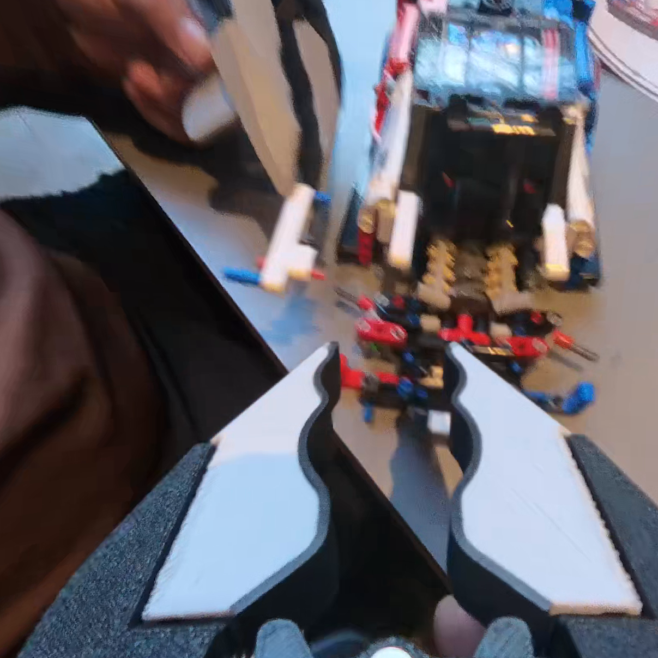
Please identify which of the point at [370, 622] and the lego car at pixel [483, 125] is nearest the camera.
the lego car at pixel [483, 125]
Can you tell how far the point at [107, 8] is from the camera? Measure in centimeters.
25.5 centimeters
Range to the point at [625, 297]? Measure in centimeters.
22.2 centimeters
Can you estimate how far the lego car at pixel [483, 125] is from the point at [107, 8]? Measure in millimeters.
195 millimeters
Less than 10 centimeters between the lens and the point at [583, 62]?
no
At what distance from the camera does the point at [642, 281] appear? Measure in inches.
8.9 inches
